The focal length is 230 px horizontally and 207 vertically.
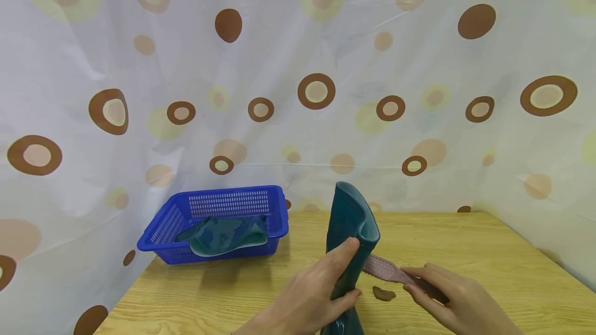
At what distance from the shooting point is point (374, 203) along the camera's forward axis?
0.762 metres

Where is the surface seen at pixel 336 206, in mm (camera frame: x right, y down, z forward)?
(82, 79, 429)

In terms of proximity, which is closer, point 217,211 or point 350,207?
point 350,207

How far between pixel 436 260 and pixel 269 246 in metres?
0.411

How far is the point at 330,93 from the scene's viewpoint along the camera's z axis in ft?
2.033

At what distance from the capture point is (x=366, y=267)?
0.368m

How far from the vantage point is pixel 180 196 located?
2.355 ft

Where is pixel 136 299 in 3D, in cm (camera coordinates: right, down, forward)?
(-33.6, 31.4, 49.6)

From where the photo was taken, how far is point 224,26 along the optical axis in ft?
1.747

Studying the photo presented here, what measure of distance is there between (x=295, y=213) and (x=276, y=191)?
120 mm

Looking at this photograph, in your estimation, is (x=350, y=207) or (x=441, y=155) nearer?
(x=350, y=207)

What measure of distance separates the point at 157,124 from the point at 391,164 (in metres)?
0.666

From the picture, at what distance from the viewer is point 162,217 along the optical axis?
62.3 centimetres

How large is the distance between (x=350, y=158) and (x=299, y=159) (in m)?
0.157

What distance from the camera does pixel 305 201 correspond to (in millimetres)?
770

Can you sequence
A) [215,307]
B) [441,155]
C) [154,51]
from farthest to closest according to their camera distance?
1. [441,155]
2. [154,51]
3. [215,307]

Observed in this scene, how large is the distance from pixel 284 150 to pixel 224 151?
0.594ft

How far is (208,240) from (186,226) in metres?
0.309

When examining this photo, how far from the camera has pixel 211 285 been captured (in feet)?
1.723

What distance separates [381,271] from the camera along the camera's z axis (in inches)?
14.06

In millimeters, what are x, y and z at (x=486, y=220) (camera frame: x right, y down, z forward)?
(594, 176, 706)

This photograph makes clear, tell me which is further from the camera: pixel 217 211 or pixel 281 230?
pixel 217 211

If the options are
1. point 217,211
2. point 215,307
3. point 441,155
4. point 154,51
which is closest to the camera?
point 215,307
